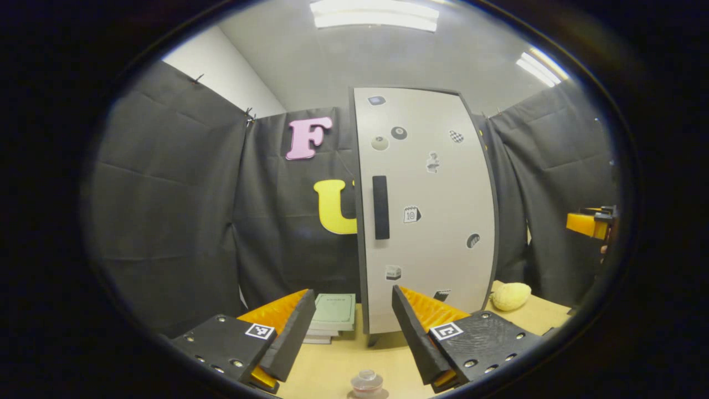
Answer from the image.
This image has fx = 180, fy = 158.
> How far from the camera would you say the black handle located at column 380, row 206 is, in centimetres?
42.0 cm
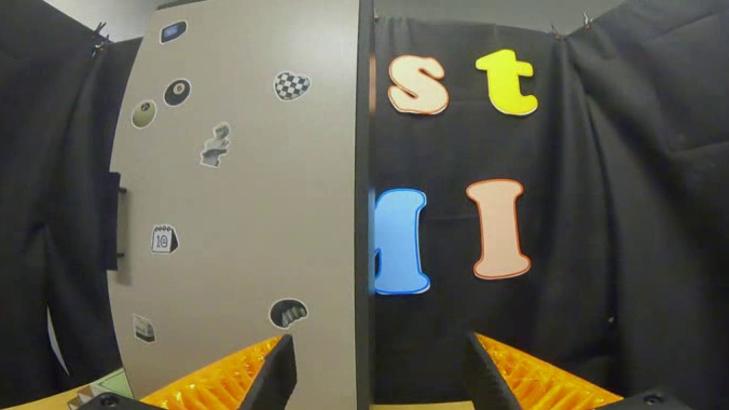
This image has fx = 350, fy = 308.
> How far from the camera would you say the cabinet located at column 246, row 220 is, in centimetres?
35.5 cm
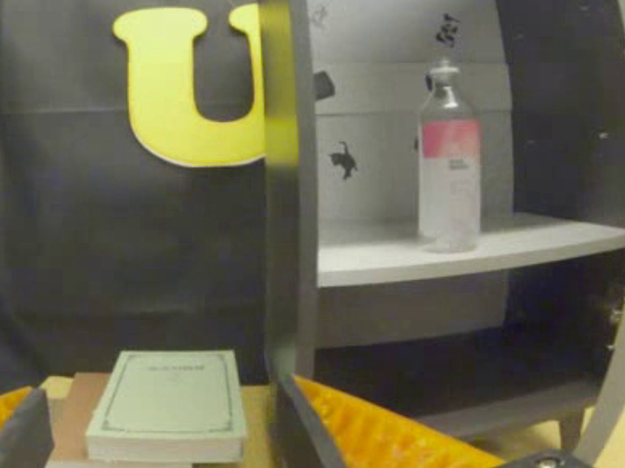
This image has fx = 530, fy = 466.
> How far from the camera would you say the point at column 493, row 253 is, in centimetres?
48.5 cm
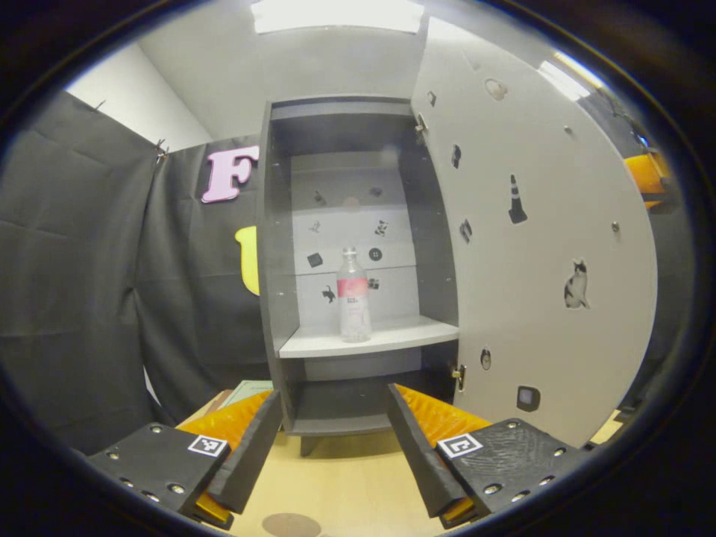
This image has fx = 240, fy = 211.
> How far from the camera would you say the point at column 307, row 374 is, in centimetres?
65.8 cm
